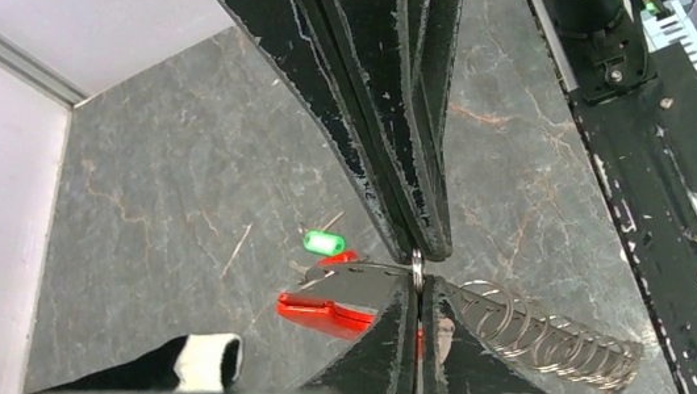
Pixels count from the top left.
The distance between the camera and the surface at (70,45) comes out to 92.4 cm.
The additional distance from the camera to the surface at (41,246), beyond the surface at (193,229), is 13.3 cm.
As far as I can tell, the surface at (322,198) is 63.0 cm from the camera.
Comparing the surface at (261,219) and the surface at (624,135), the smaller distance from the camera belongs to the surface at (624,135).
The distance between the camera and the surface at (429,226) comes out to 12.5 cm.
